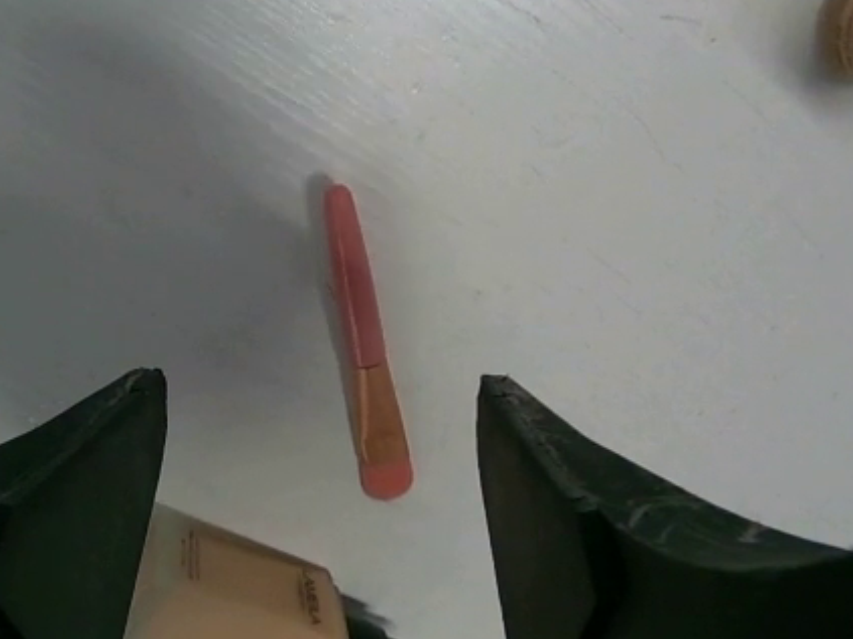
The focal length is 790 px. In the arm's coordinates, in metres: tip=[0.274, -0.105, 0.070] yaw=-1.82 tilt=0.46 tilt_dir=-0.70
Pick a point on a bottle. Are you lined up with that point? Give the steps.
Bottle: at (232, 615)
Going straight down, the gripper lands at: (277, 261)
Gap right in the image ≈ -0.020 m
Gap up in the image ≈ -0.096 m
Image right, in the arm's axes = (cos(yaw), sin(yaw)) = (cos(-1.82), sin(-1.82)) = (-0.247, -0.969)
Image up, in the arm's axes = (-sin(yaw), cos(yaw)) = (0.969, -0.247)
Move = gap right × image right + gap up × image up = -0.020 × (-0.247, -0.969) + (-0.096) × (0.969, -0.247) = (-0.088, 0.043) m
New position = tip + move = (0.274, -0.105) + (-0.088, 0.043) = (0.186, -0.062) m
Length of the move = √((-0.088)² + 0.043²) = 0.098 m
Lined up (within 0.02 m)? 0.098 ≥ 0.02, so no
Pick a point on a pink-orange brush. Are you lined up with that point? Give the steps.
Pink-orange brush: at (376, 412)
Going straight down, the gripper lands at: (277, 261)
Gap right in the image ≈ 0.024 m
Gap up in the image ≈ -0.046 m
Image right, in the arm's axes = (cos(yaw), sin(yaw)) = (cos(-1.82), sin(-1.82)) = (-0.247, -0.969)
Image up, in the arm's axes = (-sin(yaw), cos(yaw)) = (0.969, -0.247)
Move = gap right × image right + gap up × image up = 0.024 × (-0.247, -0.969) + (-0.046) × (0.969, -0.247) = (-0.051, -0.012) m
New position = tip + move = (0.274, -0.105) + (-0.051, -0.012) = (0.223, -0.117) m
Length of the move = √((-0.051)² + (-0.012)²) = 0.052 m
Lined up (within 0.02 m)? 0.052 ≥ 0.02, so no
